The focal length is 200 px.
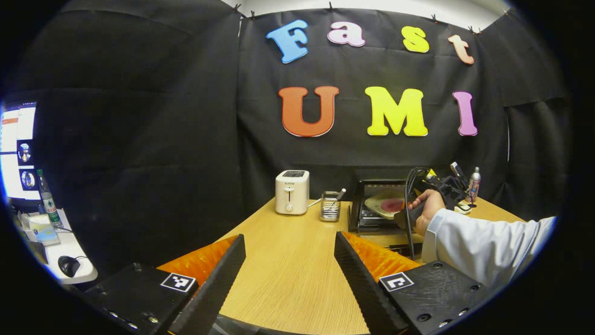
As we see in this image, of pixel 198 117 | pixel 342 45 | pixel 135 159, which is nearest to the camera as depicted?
pixel 135 159

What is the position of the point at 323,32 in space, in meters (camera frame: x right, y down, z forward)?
(0.161, -0.890, 0.855)

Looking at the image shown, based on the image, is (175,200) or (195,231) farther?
(195,231)

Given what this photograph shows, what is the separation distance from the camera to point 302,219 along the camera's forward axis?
68.4 centimetres

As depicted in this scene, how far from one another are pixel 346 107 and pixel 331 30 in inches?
22.27

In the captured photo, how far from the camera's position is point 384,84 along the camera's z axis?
874 millimetres

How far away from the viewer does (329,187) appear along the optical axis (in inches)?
38.47

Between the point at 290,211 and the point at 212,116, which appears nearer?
the point at 290,211

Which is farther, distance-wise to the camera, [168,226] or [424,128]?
[424,128]

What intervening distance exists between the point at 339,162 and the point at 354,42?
2.601 feet

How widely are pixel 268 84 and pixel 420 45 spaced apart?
3.261 feet

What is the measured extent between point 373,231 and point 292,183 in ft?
1.119

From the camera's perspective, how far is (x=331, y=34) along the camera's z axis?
849mm

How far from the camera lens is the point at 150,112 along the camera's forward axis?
0.562m

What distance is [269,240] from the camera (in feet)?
1.745

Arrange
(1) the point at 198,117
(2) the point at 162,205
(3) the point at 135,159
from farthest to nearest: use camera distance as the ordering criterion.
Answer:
(1) the point at 198,117 → (2) the point at 162,205 → (3) the point at 135,159

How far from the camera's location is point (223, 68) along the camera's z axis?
82.7cm

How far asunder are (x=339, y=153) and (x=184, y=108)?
777 millimetres

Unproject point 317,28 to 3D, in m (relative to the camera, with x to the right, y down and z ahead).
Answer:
(0.127, -0.926, 0.854)

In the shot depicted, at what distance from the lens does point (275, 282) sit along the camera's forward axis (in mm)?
343

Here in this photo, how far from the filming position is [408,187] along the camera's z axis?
0.397 m

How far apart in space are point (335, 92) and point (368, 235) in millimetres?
783

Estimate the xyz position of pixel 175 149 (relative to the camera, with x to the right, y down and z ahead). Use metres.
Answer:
(-0.510, -0.076, 0.690)
